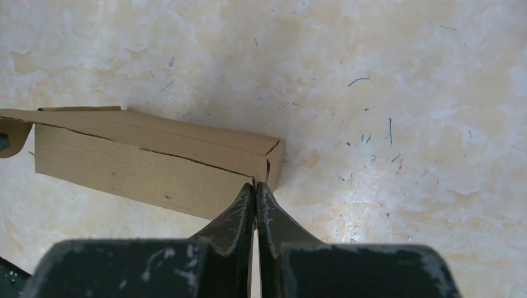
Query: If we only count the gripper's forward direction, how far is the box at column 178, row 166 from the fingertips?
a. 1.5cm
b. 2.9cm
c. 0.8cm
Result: b. 2.9cm
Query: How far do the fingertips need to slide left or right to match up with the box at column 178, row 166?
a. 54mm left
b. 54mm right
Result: a. 54mm left
